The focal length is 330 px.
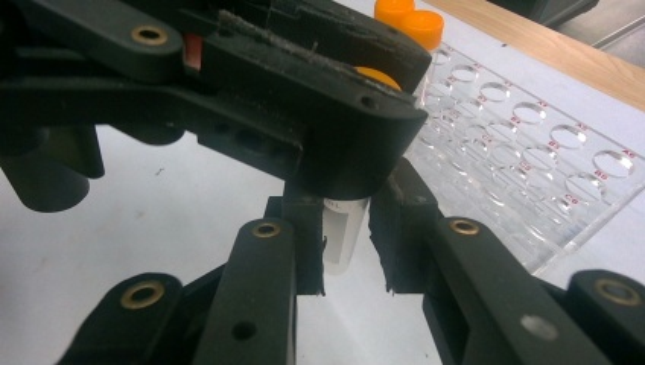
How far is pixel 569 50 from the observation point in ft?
1.230

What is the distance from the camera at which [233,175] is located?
0.263 meters

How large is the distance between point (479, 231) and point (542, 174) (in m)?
0.121

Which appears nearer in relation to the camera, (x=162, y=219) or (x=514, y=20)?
(x=162, y=219)

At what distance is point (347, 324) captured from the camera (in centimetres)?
19.2

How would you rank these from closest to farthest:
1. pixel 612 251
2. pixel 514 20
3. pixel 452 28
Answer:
pixel 612 251
pixel 452 28
pixel 514 20

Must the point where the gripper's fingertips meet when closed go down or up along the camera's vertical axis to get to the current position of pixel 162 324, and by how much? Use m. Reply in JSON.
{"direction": "down", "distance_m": 0.016}

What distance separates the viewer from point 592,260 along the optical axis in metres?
0.207

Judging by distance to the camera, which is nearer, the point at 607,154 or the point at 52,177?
the point at 52,177

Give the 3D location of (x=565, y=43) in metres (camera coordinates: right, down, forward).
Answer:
(0.285, -0.163, 0.385)

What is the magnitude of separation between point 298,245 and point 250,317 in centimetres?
2.9

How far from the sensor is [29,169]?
122 mm

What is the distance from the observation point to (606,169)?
16.3 centimetres

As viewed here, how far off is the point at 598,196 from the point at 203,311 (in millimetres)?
178

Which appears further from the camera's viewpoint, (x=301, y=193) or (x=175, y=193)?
(x=175, y=193)

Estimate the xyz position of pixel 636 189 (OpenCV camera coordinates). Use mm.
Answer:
(148, 3, 154)

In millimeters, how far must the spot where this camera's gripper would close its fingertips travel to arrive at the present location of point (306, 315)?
113

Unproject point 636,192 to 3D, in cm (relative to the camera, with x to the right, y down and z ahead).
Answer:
(14.7, 0.5, 15.4)

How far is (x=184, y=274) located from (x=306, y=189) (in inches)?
6.75

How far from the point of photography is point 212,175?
0.866 feet

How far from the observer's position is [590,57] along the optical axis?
1.203 feet

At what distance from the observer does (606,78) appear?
0.343 m

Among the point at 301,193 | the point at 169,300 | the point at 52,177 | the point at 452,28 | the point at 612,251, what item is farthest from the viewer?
the point at 452,28

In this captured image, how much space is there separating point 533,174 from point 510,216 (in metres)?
0.026

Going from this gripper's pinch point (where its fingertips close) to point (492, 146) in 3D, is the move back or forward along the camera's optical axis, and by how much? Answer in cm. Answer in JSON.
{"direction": "forward", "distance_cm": 6.4}

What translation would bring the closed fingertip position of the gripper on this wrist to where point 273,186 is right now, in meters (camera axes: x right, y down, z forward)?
(-0.047, -0.003, 0.143)

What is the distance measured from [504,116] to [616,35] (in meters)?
2.004
